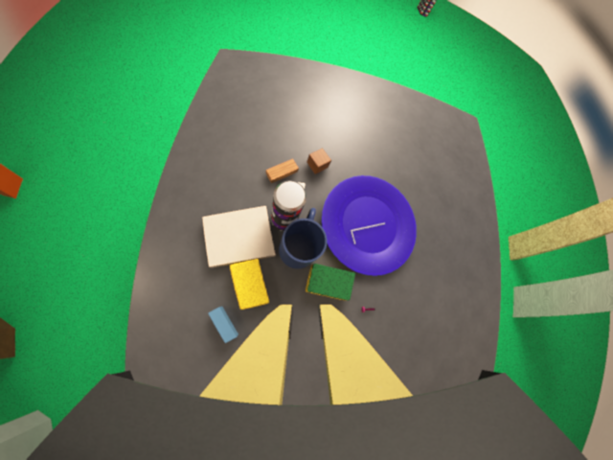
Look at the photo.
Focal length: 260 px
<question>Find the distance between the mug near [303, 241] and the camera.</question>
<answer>approximately 51.8 cm</answer>
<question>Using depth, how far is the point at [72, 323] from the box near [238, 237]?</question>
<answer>approximately 119.0 cm</answer>
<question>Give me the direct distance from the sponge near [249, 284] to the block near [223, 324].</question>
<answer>approximately 8.9 cm</answer>
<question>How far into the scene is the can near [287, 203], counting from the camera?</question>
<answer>approximately 39.6 cm</answer>
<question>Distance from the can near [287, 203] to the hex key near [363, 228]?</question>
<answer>approximately 21.6 cm</answer>
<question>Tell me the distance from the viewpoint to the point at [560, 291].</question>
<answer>approximately 90.8 cm</answer>
